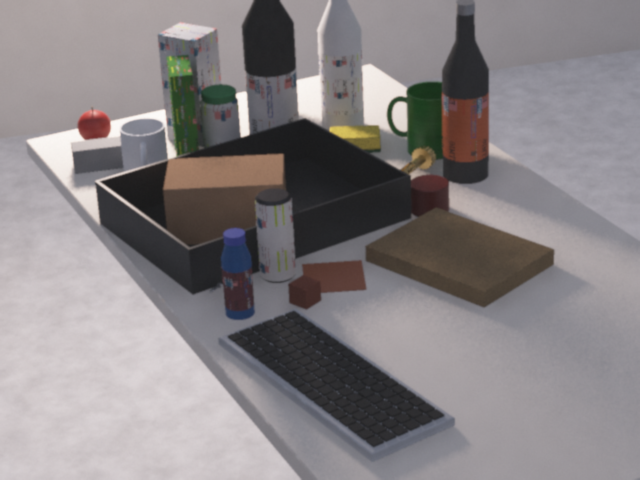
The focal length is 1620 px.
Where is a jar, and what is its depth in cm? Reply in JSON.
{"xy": [219, 114], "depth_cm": 274.3}
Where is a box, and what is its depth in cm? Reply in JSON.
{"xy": [460, 256], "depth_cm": 239.0}
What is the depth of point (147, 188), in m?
2.62
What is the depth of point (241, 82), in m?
5.18
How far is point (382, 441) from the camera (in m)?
1.99
